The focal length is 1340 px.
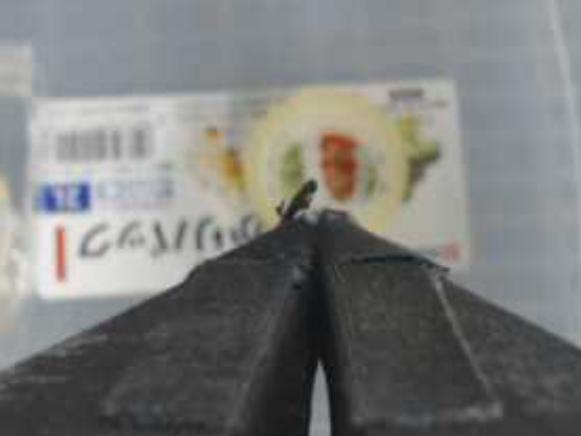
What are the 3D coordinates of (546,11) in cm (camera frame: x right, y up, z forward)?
(7.2, 5.8, 37.1)

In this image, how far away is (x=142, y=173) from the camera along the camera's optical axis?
36.0 centimetres

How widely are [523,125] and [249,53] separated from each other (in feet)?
0.255

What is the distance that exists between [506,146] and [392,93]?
0.111 feet

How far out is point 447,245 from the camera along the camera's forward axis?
0.353 meters

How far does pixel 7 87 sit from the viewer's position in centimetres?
36.5

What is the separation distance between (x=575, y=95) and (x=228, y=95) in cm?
9.5

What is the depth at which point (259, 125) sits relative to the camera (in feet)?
1.177

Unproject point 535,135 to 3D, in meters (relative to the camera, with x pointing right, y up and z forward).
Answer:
(0.067, 0.022, 0.362)

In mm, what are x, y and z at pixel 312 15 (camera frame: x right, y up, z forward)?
(6, 56, 372)

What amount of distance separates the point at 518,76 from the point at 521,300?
0.205ft

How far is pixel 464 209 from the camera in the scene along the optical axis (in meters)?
0.355

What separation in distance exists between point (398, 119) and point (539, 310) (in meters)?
0.064

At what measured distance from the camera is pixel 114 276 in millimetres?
353

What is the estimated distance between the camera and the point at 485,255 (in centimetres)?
35.3

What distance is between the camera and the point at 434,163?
358mm

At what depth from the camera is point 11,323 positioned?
34.0cm

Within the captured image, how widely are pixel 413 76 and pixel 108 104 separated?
84mm
